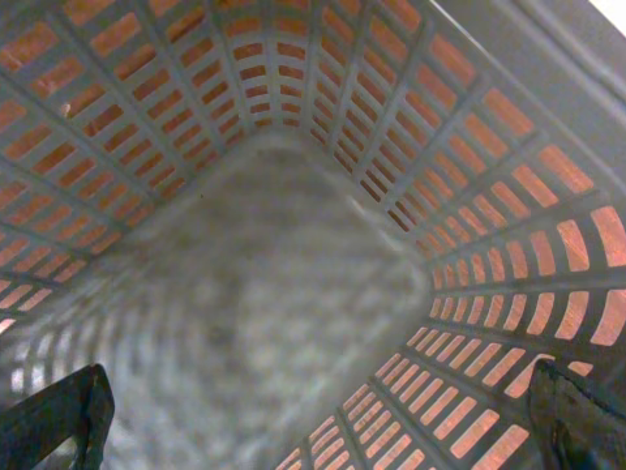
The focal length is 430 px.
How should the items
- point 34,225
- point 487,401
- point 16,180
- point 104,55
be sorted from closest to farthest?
1. point 487,401
2. point 104,55
3. point 16,180
4. point 34,225

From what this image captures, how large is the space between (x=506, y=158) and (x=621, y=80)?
0.220ft

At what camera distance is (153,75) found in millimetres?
261

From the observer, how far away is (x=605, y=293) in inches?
6.95

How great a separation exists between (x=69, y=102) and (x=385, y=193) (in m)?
0.23

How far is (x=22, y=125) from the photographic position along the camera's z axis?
0.732ft

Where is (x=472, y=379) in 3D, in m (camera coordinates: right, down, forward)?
(0.088, 0.080, 0.230)

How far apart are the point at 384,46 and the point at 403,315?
0.770 feet

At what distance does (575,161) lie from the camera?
0.17 metres

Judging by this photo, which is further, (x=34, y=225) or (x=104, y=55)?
(x=34, y=225)

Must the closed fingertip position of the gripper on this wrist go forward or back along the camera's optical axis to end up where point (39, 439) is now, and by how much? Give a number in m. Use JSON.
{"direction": "back", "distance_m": 0.023}

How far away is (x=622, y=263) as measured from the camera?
168 mm

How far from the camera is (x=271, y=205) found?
0.40m

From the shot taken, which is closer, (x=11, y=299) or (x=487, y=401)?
(x=487, y=401)

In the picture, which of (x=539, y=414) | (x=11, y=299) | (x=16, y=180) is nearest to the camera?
(x=539, y=414)

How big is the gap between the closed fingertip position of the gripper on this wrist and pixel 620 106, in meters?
0.14

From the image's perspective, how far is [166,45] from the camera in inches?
9.87

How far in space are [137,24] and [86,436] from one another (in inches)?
8.36

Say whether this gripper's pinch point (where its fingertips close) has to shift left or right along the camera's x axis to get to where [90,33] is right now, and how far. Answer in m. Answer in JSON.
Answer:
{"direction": "left", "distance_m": 0.111}

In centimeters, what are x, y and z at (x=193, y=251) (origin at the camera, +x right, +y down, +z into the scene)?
(-10.8, 1.5, 38.7)

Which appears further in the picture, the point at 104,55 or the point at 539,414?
the point at 104,55

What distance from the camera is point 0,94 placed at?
0.20 m

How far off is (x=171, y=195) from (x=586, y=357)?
0.33m

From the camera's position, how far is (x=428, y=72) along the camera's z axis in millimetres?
209

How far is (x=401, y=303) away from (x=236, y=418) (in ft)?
0.57

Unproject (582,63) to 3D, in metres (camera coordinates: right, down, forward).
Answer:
(0.093, -0.059, 0.143)

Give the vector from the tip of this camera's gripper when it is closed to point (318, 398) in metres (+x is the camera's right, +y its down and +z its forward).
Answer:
(0.004, 0.108, 0.270)
